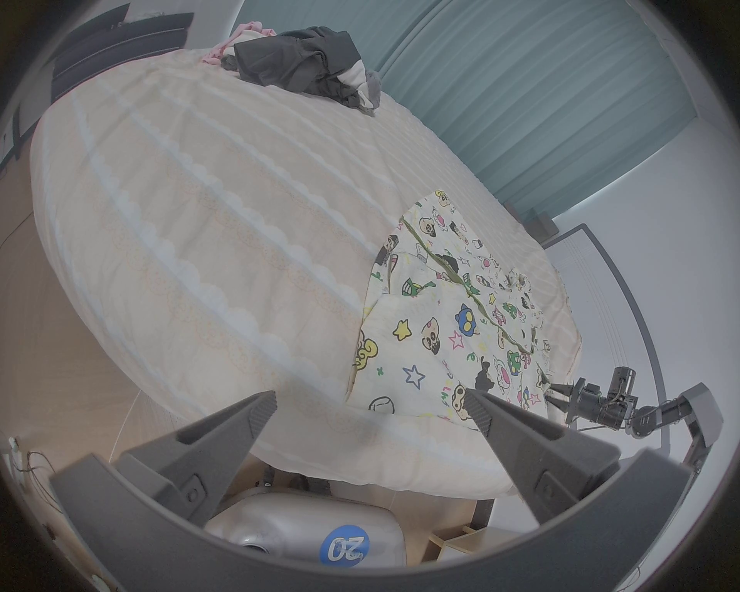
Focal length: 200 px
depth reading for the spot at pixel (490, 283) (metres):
0.40
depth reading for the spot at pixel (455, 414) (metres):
0.20
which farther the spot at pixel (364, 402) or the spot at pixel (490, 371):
spot at pixel (490, 371)
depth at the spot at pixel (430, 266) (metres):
0.28
